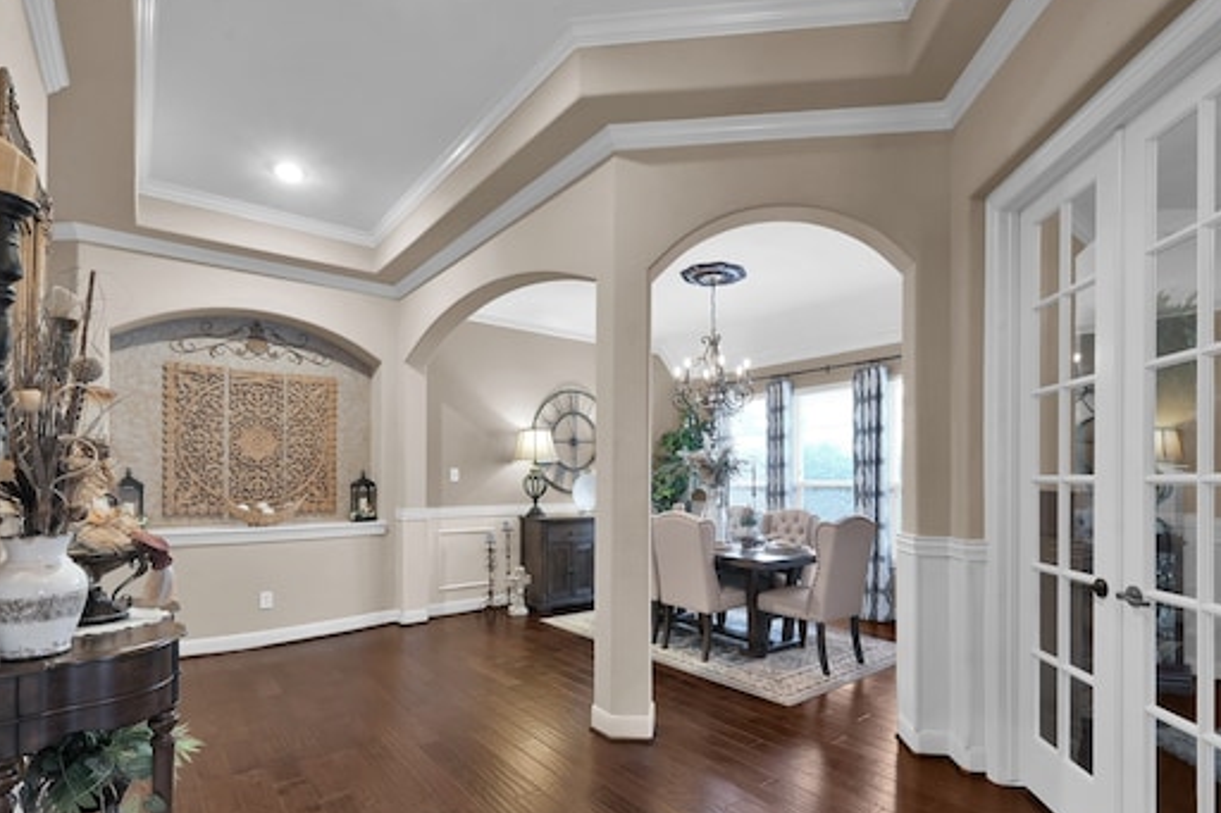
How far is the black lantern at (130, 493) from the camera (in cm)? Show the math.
Edge pixels: (130, 467), (130, 514)
Real size ≈ 31.5 cm
Apparent size = 514 − 467 = 47 px
Focal length ≈ 620 px
Distance = focal length × real size / apparent size = 620 × 31.5 / 47 = 415.5 cm
